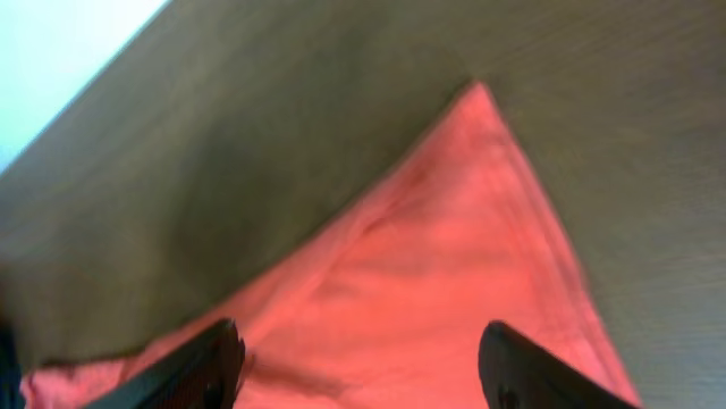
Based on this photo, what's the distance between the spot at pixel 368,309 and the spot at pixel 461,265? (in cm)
6.9

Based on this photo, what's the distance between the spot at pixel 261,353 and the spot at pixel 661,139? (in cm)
28.5

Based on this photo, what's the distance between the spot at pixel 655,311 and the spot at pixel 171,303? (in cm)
36.4

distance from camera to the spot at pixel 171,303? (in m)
0.346

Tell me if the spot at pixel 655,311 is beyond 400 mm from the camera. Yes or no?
no

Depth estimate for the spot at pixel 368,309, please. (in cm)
23.9

